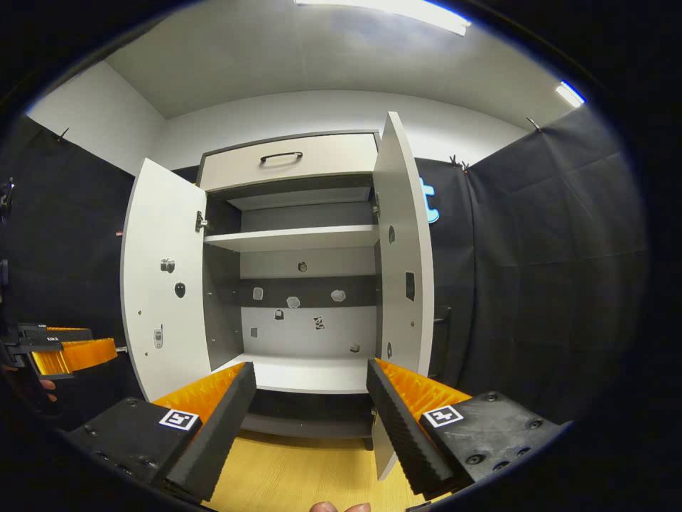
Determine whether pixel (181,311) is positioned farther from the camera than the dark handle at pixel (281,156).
No.
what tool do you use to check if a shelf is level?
a spirit level
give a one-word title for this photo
cabinet
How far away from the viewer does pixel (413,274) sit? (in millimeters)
237 mm.
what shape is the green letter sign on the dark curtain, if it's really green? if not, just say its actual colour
blue
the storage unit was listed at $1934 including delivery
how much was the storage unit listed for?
it was listed for $1934.
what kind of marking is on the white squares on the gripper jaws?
they have a black and white square marker pattern, like a tracking tag.
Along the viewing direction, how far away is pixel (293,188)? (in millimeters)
511 mm.
